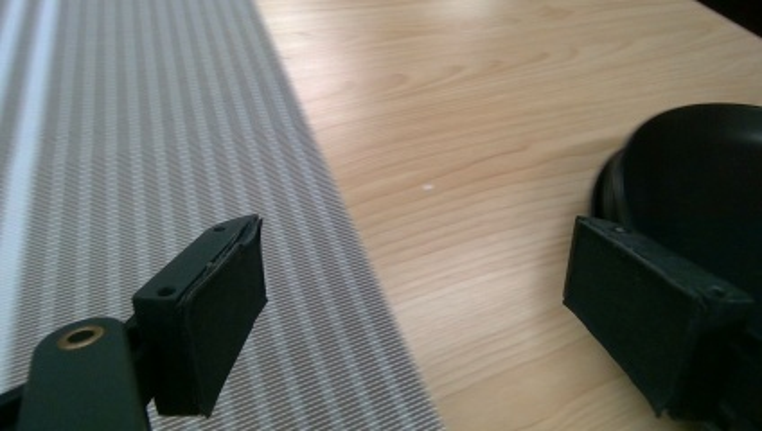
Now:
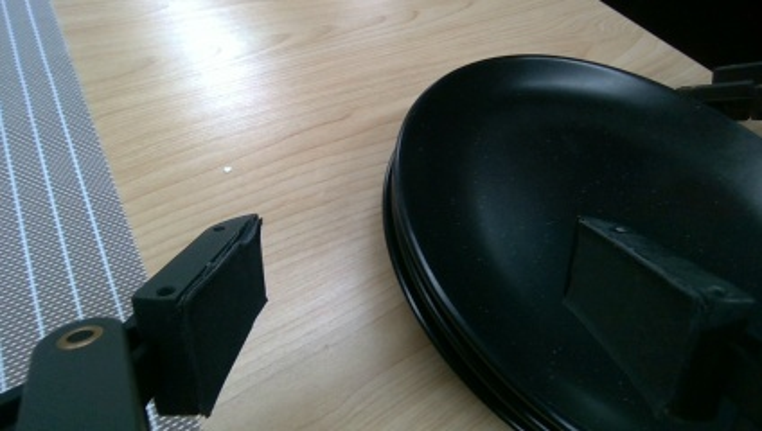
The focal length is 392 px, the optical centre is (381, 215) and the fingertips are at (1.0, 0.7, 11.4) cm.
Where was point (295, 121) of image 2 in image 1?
[479, 148]
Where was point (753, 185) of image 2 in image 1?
out of view
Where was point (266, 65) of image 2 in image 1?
[446, 95]
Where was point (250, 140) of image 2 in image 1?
[443, 163]
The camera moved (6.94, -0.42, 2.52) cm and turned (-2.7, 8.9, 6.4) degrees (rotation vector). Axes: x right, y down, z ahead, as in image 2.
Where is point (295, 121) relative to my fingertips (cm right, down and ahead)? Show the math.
Match in image 1: (479, 148)
Lens distortion: small
With the camera's turn undone = (479, 148) rotated by (2.7, -8.9, -6.4) degrees = (408, 124)
Shift in x = 408 − 295 = 113 px
Pixels from centre = 408 − 381 = 27 px
Depth = (focal length × move right − pixels from centre × move ahead) ÷ shift = (392 × 6.94 − 27 × 2.52) ÷ 113 = (2720.48 − 68.04) ÷ 113 = 2652.44 ÷ 113 = 23.5 cm
Right of the camera = (x − centre x) × depth ÷ focal length = (295 − 381) × 23.5 ÷ 392 = -5.2 cm
Down from the camera = (y − centre y) × depth ÷ focal length = (121 − 215) × 23.5 ÷ 392 = -5.6 cm
Offset = (right, down, depth) − fingertips = (-5.2, -5.6, 23.5) − (1.0, 0.7, 11.4) = (-6.2, -6.3, 12.1) cm
Is that point where the fingertips would close? no
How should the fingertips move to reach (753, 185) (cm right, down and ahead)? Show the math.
Match in image 1: out of view, so can't triangulate
Depth by eye ≈ 20.7 cm
Right of the camera ≈ 19.9 cm
Down from the camera ≈ -1.6 cm
Offset = (right, down, depth) − fingertips = (19.9, -1.6, 20.7) − (1.0, 0.7, 11.4) = (18.9, -2.3, 9.3) cm
Is that point where the fingertips would close? no
